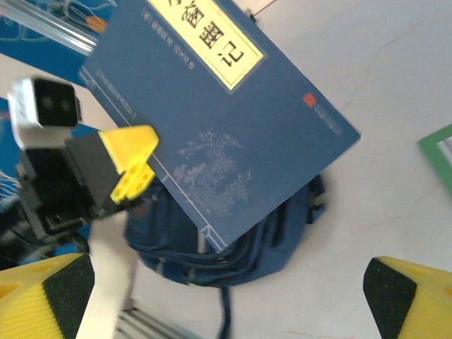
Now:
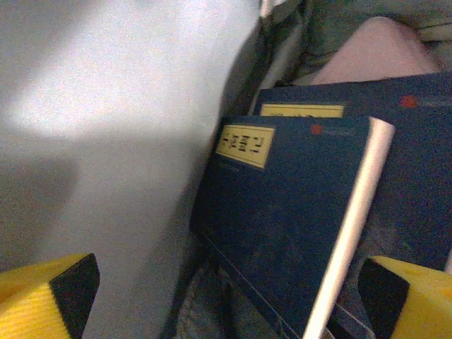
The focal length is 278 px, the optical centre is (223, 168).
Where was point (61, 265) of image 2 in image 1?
on the gripper
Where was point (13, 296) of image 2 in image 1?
on the gripper
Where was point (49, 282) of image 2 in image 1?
on the gripper
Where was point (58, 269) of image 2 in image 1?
on the gripper
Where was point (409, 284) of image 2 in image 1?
on the gripper
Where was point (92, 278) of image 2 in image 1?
on the gripper
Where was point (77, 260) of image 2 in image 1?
on the gripper
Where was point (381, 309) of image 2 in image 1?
on the gripper
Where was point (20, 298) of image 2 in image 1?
on the gripper
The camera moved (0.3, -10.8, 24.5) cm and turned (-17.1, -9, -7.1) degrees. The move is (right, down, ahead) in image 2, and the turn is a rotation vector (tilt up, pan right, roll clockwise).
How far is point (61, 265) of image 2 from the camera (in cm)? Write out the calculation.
Match in image 1: it moves with the camera, so can't triangulate
Depth by eye ≈ 8.0 cm
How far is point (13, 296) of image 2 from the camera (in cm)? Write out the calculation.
Match in image 1: it moves with the camera, so can't triangulate
Depth by eye ≈ 6.4 cm
